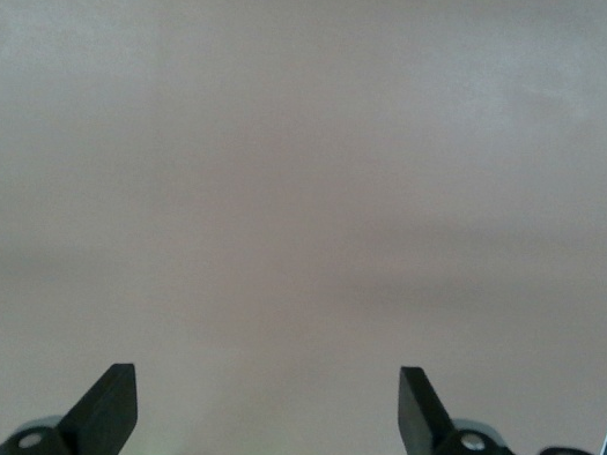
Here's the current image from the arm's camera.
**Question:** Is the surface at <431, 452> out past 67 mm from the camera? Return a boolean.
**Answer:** True

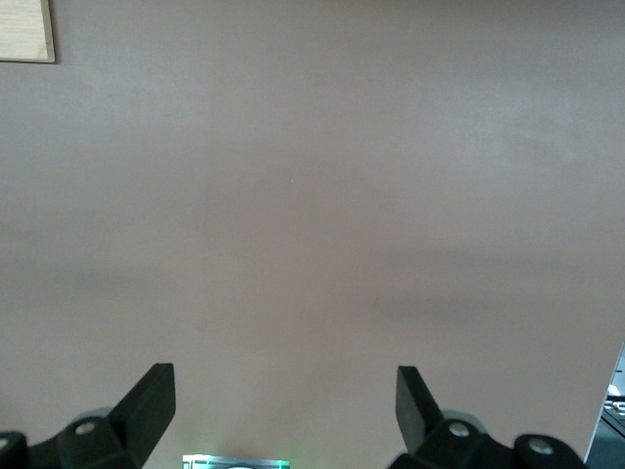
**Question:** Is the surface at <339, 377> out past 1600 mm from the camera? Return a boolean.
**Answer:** False

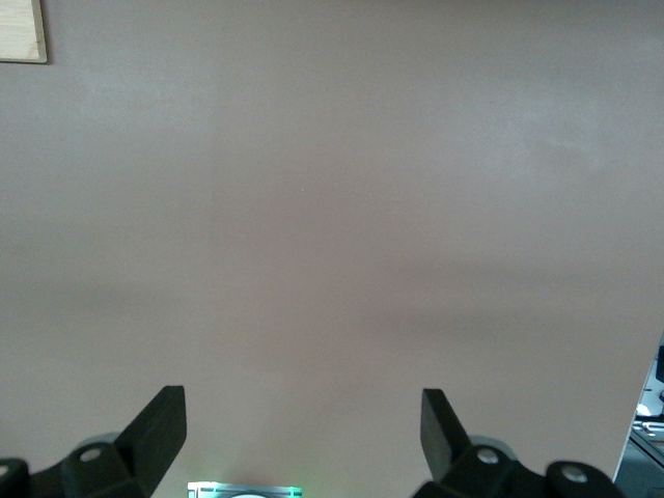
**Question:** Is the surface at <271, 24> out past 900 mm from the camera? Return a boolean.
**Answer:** False

